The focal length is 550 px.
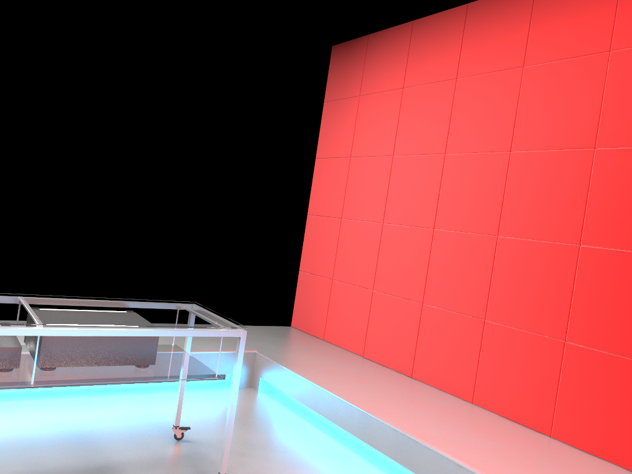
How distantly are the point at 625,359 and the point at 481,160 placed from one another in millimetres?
1387

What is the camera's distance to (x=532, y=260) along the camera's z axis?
3.01 metres

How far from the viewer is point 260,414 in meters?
3.25

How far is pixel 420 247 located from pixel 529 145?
3.20 feet

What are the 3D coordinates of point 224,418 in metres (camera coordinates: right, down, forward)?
(-0.52, 1.03, 3.10)

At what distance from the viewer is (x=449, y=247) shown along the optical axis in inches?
138

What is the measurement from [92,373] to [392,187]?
2546mm

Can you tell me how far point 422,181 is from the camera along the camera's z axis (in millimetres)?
3751

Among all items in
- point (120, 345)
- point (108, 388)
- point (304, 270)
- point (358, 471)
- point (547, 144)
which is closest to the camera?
point (120, 345)

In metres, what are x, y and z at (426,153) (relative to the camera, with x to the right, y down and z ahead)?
(0.76, -0.57, 3.75)

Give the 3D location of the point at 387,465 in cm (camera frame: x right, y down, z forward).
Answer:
(36, 116, 279)

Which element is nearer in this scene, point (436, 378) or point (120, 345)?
point (120, 345)

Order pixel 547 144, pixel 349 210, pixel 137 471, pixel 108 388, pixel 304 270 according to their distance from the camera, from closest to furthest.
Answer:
pixel 137 471 → pixel 547 144 → pixel 108 388 → pixel 349 210 → pixel 304 270

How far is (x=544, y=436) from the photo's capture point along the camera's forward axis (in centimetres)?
282

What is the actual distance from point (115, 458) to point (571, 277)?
237 cm

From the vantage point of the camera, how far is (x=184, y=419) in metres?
2.99

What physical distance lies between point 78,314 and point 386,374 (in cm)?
218

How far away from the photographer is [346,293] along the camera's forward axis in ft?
14.0

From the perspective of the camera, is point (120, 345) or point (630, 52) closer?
point (120, 345)

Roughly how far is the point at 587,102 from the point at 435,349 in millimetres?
1688

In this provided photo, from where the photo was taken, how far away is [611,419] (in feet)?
8.48

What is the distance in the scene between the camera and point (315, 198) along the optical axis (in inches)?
188
